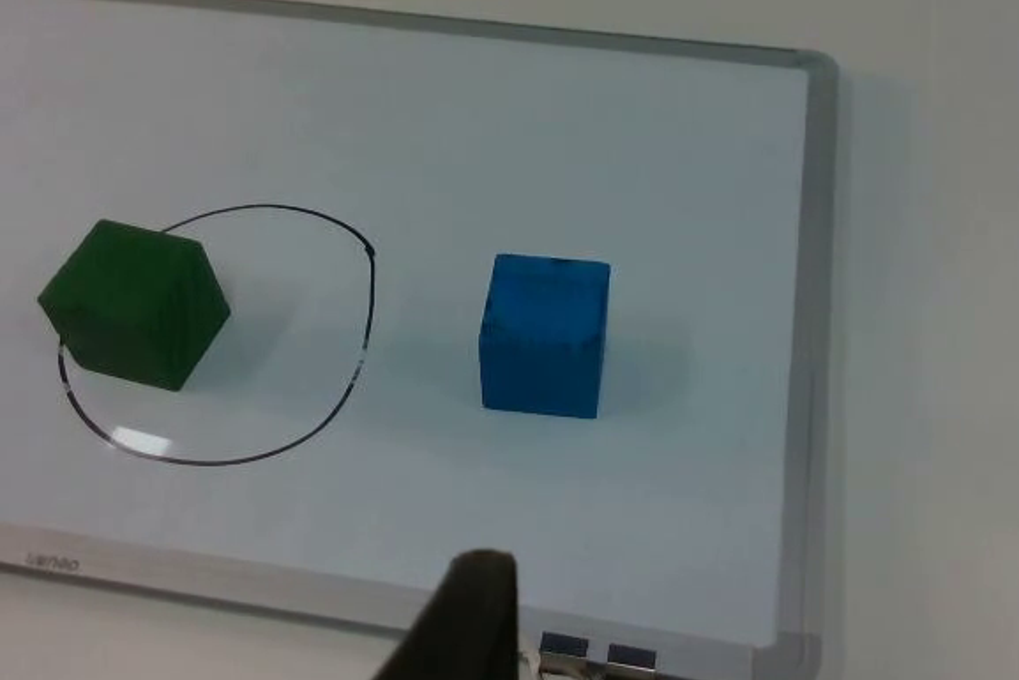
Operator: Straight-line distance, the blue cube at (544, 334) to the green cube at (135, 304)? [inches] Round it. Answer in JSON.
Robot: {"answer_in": 7}
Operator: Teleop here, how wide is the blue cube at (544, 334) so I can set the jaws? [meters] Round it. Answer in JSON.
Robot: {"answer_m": 0.05}
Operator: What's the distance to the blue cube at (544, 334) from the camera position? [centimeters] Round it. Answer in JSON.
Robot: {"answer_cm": 43}
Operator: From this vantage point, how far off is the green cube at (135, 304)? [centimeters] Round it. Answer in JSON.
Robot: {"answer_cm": 45}
